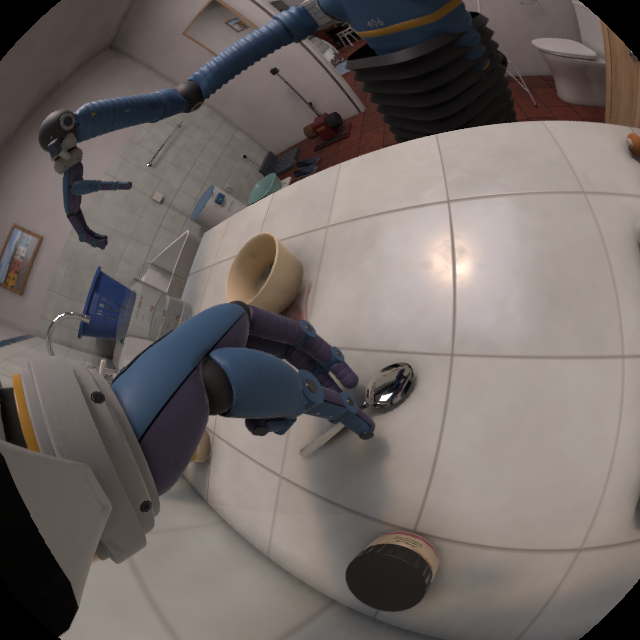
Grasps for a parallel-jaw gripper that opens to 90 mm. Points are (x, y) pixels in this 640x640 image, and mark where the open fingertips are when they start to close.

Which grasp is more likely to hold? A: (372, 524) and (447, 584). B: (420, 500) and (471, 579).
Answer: A

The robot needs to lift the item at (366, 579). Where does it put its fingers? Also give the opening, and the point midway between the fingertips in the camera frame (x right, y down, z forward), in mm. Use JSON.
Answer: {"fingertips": [[356, 541], [443, 584]], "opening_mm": 86, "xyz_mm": [63, 195, 121]}

